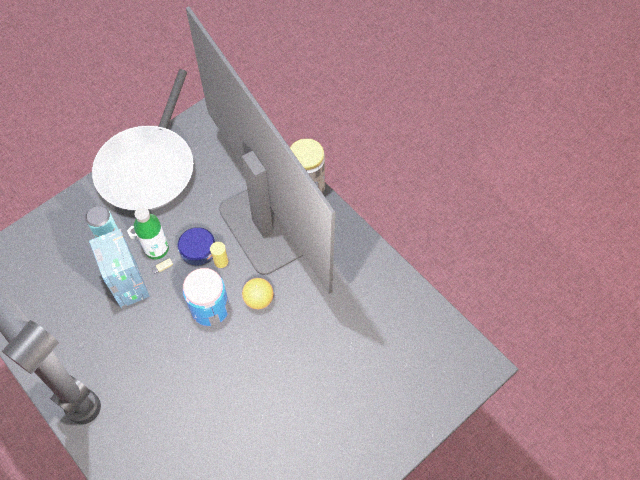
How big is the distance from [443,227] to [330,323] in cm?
121.3

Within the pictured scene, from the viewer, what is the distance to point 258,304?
1.62 m

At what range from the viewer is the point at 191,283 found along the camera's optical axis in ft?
5.09

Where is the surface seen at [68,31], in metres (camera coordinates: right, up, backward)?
(-1.078, 0.893, -3.197)

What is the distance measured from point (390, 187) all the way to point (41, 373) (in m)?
1.86

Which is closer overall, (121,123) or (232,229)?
(232,229)

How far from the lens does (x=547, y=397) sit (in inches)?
96.77

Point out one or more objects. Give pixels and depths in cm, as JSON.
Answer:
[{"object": "bottle", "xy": [150, 234], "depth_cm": 161.6}, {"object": "box", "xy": [119, 268], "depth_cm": 152.9}]

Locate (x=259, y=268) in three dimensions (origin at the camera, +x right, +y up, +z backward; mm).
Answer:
(-138, -65, -1696)

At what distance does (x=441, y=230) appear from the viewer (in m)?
2.75

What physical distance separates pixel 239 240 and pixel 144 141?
1.224 feet

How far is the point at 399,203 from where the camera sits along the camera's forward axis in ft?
9.19

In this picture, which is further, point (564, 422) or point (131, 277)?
point (564, 422)

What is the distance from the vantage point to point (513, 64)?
10.223 feet

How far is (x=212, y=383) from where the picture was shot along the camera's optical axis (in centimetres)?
158.2

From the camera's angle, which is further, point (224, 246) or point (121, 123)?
point (121, 123)

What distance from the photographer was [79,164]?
2.88 meters

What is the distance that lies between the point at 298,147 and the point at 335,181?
3.837 ft
